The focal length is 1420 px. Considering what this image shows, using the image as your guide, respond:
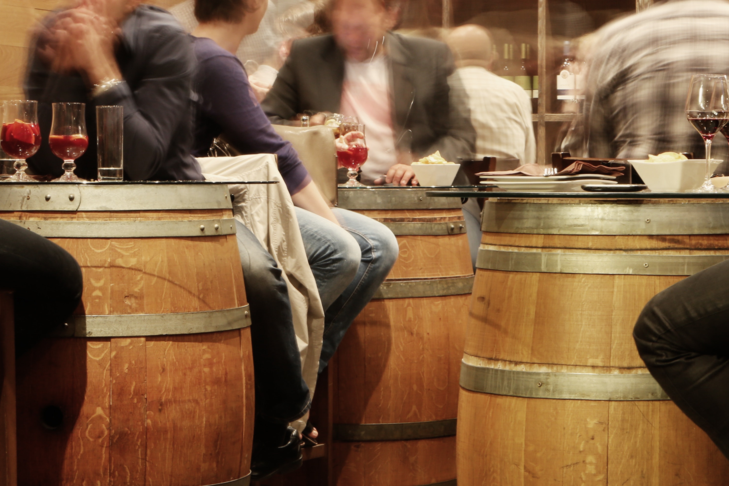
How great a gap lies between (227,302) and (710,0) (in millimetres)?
1565

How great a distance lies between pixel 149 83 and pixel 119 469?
92 cm

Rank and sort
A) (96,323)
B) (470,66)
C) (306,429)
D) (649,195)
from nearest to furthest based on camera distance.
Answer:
(649,195) < (96,323) < (306,429) < (470,66)

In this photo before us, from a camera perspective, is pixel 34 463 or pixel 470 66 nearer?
pixel 34 463

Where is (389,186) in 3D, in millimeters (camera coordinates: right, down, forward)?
(66, -151, 3811)

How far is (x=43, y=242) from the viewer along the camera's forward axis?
2755 mm

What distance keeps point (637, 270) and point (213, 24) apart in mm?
2020

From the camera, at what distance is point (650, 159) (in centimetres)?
231

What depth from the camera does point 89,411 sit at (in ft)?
9.26

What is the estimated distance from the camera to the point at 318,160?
372 centimetres

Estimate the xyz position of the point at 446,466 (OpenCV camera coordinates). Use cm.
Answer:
(22, 61, 386)

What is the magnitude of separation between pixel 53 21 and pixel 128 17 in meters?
0.17

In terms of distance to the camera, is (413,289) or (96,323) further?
(413,289)

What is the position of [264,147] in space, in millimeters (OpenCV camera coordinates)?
(-246, -236, 3573)

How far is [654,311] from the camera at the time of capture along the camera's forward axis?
2.07 metres

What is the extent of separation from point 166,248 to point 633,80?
1428 millimetres

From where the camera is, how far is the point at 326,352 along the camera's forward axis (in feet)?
11.6

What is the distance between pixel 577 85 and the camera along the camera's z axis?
630cm

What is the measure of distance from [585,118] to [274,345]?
1.13 metres

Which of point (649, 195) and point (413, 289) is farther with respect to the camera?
point (413, 289)

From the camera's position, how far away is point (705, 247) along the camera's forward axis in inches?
84.7

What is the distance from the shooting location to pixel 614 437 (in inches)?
83.7

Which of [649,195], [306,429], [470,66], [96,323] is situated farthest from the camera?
[470,66]
